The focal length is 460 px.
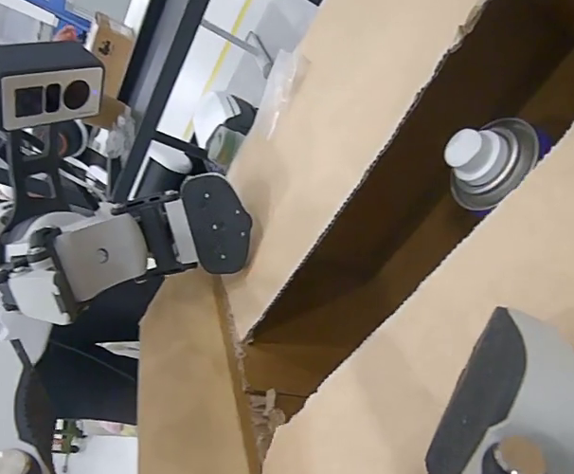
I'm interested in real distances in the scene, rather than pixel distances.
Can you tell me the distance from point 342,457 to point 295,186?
0.460ft

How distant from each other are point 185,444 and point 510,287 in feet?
0.644

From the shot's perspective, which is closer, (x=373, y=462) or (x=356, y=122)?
(x=373, y=462)

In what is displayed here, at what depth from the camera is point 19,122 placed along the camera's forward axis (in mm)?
247

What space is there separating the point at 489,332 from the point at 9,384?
0.102 meters

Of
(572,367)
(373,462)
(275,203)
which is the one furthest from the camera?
(275,203)

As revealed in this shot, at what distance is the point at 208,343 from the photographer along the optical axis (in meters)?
0.272

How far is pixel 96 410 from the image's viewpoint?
804 millimetres

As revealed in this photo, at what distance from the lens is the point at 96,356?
806mm

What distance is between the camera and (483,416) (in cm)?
8.0

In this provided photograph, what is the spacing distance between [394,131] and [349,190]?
33 mm

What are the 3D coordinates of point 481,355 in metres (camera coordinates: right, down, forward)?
(0.040, 0.025, 0.092)

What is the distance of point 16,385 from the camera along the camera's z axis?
0.091m

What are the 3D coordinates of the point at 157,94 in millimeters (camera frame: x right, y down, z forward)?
(-191, -203, 692)

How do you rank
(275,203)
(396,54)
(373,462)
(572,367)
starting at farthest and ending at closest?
(275,203)
(396,54)
(373,462)
(572,367)

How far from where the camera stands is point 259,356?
0.256 m

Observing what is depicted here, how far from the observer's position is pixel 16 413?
0.085m

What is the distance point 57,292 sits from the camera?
0.792 feet

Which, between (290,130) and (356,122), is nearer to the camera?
(356,122)

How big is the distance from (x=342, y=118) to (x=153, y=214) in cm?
12.4

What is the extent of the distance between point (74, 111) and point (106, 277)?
97mm

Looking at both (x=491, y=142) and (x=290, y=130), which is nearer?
(x=491, y=142)

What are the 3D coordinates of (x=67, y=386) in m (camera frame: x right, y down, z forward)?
(-0.389, 0.267, 0.776)
